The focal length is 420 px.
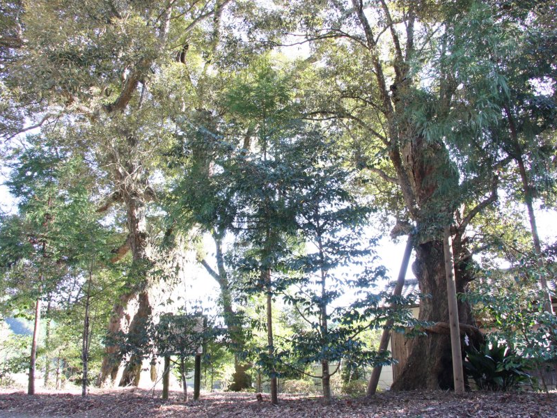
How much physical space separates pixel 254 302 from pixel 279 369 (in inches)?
77.5

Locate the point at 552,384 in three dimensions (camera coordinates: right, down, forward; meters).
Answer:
(6.25, 3.99, 9.51)

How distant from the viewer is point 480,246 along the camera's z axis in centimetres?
770

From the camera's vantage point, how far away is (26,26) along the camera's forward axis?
9103 mm

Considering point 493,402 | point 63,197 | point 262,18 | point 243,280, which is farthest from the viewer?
point 262,18

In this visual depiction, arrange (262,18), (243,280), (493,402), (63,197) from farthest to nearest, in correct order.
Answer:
(262,18)
(63,197)
(243,280)
(493,402)

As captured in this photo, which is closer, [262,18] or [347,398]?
[347,398]

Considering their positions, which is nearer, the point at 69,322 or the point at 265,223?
the point at 265,223

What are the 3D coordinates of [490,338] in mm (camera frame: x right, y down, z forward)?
(2838, 1728, 5588)

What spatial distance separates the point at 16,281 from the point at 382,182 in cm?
870

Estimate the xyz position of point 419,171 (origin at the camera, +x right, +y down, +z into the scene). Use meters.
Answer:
(2.98, -0.79, 8.84)

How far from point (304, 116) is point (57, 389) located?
9260mm

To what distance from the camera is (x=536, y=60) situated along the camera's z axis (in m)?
6.32

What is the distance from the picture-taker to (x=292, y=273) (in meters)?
6.17

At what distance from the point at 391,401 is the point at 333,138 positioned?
451cm

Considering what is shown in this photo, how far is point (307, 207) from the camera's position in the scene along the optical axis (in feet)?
19.7

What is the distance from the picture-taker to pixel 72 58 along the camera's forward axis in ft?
28.5

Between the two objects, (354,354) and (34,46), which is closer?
(354,354)

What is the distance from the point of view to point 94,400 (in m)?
7.49

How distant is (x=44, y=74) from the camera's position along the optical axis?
8548mm

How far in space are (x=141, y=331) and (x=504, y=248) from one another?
19.8 feet

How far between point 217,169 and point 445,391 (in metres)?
5.84

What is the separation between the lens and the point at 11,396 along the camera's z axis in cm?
838
